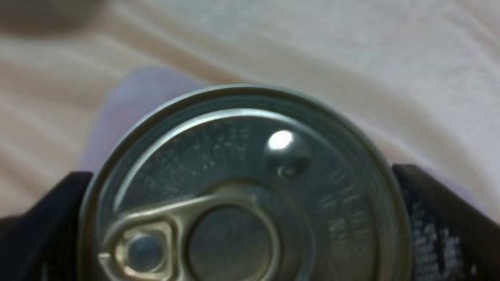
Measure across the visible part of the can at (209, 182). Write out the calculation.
Physical size ≈ 5.8 cm
Edge pixels: (92, 182), (396, 182)
Size in pixels = 396 - 92 = 304 px
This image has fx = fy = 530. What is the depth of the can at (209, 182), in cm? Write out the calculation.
Distance from the camera = focal length × physical size / size in pixels = 530 × 5.8 / 304 = 10.1 cm
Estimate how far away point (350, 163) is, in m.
0.103
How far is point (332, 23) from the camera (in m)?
0.287
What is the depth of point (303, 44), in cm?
28.7
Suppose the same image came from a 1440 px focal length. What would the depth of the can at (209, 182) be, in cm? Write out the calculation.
Distance from the camera = focal length × physical size / size in pixels = 1440 × 5.8 / 304 = 27.5 cm
